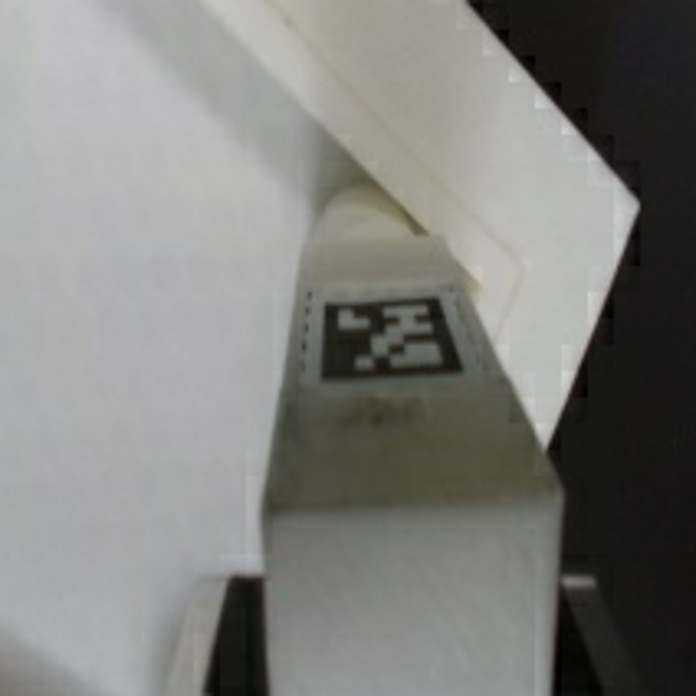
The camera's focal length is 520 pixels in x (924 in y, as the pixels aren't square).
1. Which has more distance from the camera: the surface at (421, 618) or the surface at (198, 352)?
surface at (198, 352)
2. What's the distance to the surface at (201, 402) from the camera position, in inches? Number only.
5.9
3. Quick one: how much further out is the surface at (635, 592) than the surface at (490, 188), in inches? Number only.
2.3
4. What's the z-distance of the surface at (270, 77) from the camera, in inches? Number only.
5.3
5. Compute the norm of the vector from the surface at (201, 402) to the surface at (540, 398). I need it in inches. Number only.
3.6
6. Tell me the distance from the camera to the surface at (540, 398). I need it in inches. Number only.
5.0
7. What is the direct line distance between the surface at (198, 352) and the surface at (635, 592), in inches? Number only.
5.9
